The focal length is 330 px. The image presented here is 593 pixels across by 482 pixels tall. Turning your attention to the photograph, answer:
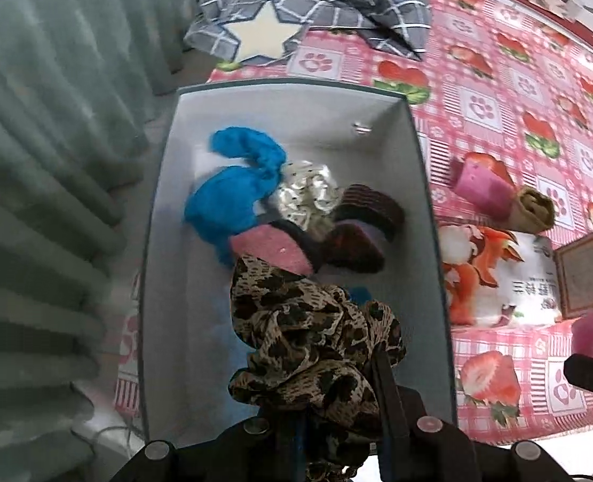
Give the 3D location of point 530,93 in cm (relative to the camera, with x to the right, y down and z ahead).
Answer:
(40.7, -28.8, 43.8)

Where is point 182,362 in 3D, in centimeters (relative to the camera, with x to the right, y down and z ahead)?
(-10.3, 10.3, 26.1)

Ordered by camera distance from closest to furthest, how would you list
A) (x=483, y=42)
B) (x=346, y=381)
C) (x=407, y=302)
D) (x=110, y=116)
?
1. (x=346, y=381)
2. (x=407, y=302)
3. (x=483, y=42)
4. (x=110, y=116)

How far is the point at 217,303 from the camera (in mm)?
291

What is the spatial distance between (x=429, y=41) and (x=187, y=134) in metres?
0.435

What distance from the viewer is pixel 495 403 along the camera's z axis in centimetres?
26.2

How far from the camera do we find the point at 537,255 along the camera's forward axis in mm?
256

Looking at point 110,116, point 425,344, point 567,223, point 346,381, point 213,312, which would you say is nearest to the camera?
point 346,381

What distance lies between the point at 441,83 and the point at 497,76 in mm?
146

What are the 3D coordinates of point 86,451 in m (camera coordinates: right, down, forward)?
(-0.632, 0.558, 0.644)

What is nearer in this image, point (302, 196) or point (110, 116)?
point (302, 196)

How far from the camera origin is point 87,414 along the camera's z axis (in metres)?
0.685

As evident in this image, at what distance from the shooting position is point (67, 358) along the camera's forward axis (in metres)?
0.641

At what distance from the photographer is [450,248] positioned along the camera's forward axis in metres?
0.252

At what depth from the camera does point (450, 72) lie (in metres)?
0.428

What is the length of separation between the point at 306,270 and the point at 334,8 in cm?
39.3

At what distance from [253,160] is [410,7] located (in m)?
0.351

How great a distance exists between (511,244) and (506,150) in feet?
0.664

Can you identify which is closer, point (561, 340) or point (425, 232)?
point (425, 232)

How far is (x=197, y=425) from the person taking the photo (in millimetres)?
248

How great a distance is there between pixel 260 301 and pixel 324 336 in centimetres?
2.4

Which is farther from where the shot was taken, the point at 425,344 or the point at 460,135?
the point at 460,135

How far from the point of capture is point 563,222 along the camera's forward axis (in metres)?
0.345
